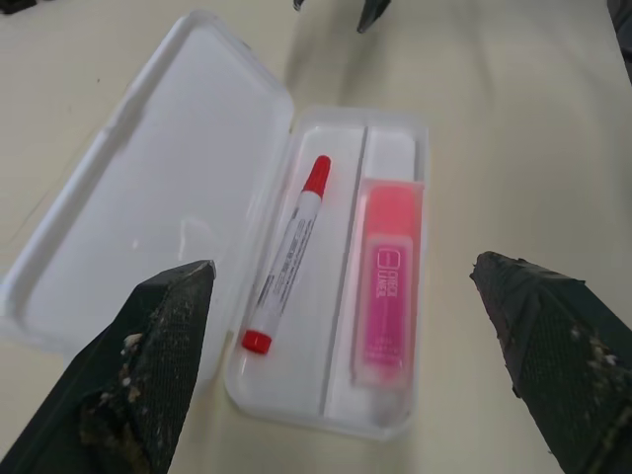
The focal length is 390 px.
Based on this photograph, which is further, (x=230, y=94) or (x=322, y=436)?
(x=230, y=94)

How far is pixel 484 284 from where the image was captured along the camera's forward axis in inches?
3.83

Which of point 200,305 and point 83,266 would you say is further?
point 83,266

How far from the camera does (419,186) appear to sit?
22.6 cm

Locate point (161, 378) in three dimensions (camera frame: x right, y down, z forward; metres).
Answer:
(-0.027, 0.025, 0.069)

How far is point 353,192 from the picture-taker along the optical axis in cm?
24.3

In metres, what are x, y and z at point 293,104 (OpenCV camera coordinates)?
(-0.016, -0.100, 0.289)

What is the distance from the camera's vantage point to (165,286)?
7.7 centimetres

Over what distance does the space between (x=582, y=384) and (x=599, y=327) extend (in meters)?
0.01

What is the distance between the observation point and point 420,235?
0.21 m

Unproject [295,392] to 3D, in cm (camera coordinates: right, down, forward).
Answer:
(-0.9, 7.2, 18.2)

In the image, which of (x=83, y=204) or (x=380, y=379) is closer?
(x=83, y=204)

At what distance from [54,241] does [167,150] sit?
0.226 feet

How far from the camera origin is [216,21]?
0.747ft

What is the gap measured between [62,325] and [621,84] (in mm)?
381

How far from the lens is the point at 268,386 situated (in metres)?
0.18

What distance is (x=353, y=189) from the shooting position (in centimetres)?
24.5

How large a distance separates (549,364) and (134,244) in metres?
0.16

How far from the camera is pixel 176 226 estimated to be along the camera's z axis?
0.608ft

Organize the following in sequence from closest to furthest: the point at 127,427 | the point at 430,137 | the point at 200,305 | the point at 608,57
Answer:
the point at 127,427 < the point at 200,305 < the point at 430,137 < the point at 608,57

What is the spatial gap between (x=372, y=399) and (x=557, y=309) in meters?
0.13

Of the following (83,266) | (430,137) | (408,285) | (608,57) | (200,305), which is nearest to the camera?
(200,305)

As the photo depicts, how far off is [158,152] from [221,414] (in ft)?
0.42
